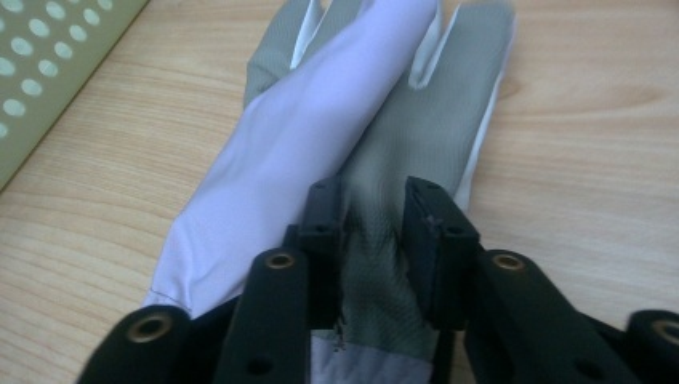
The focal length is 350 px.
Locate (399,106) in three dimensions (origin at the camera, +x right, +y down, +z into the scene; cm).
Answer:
(2.3, -3.3, 13.3)

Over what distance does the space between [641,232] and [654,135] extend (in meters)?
0.04

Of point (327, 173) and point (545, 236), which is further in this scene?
point (545, 236)

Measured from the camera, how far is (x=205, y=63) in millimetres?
209

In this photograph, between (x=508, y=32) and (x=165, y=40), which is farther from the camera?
(x=165, y=40)

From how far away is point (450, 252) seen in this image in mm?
72

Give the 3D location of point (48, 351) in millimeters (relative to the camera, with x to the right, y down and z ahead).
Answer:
(-120, 66, 143)

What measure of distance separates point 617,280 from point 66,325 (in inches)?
8.32

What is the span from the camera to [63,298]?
15.4cm

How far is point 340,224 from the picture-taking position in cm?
7.9

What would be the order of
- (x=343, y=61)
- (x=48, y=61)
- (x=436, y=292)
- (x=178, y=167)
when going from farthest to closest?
(x=48, y=61)
(x=178, y=167)
(x=343, y=61)
(x=436, y=292)

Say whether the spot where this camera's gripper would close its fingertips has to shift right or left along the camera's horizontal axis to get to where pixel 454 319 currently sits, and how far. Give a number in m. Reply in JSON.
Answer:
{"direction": "right", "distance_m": 0.017}

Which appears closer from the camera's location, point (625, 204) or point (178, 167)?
point (625, 204)

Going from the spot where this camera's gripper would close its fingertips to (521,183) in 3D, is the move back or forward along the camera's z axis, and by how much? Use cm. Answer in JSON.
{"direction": "forward", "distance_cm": 2.1}

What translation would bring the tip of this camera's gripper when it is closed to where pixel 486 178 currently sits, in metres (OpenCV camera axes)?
(0.049, -0.012, 0.025)

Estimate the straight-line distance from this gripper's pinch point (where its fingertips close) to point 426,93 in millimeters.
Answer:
57

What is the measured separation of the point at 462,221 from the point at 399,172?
0.103 ft

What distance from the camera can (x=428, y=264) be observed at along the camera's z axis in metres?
0.08

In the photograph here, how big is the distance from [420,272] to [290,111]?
5.9cm

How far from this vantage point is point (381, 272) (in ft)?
0.30

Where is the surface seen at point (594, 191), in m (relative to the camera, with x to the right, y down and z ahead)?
(0.094, 0.000, 0.127)

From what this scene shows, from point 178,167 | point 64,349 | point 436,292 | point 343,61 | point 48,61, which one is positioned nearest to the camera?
point 436,292

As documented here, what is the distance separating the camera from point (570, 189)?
12.9 centimetres

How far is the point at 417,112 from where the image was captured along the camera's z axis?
0.434ft

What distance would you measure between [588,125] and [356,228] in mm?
111

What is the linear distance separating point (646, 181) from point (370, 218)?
0.11 metres

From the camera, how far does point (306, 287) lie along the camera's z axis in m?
0.06
